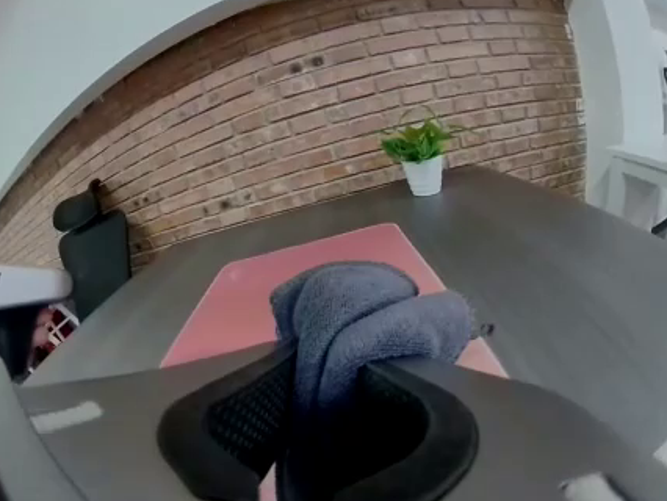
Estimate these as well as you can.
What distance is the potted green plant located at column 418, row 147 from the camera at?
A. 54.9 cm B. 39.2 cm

A. 54.9 cm

